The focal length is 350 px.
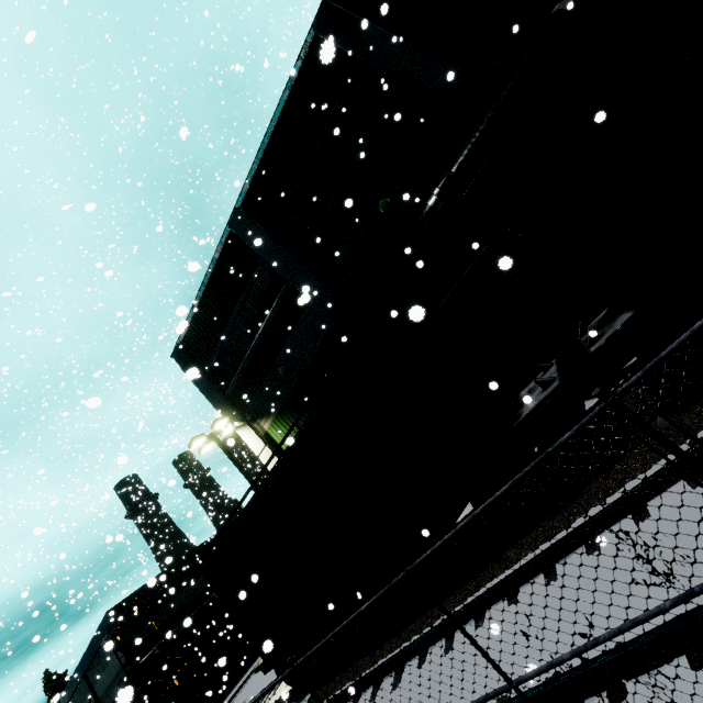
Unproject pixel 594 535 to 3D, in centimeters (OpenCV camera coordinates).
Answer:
(335, 253, 484)

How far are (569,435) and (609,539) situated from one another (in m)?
3.64

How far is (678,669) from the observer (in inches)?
109

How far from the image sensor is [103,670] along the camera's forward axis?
2988 centimetres

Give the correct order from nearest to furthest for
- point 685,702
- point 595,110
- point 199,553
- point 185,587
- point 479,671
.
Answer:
point 685,702 < point 479,671 < point 595,110 < point 185,587 < point 199,553

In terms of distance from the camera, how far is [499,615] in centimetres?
536

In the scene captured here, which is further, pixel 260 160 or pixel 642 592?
pixel 260 160

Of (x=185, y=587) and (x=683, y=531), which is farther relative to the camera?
(x=185, y=587)

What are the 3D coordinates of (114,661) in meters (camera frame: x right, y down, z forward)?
(-19.27, 25.26, 28.61)

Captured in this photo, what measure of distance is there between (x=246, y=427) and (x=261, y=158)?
39.9ft

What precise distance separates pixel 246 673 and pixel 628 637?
3516 centimetres

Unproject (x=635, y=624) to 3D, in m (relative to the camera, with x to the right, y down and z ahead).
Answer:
(1.76, 1.69, 2.18)

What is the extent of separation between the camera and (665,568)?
360 centimetres

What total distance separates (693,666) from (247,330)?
16.3m

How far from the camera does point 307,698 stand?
33.2ft

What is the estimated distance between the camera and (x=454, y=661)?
17.9ft

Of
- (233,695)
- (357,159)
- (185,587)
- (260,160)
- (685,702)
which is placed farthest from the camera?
(185,587)

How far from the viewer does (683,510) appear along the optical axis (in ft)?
13.0

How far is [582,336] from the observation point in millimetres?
7773

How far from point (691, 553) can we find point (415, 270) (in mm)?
10134

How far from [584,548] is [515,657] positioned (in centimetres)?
168

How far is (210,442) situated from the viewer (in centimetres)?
1755

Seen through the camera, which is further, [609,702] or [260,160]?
[260,160]
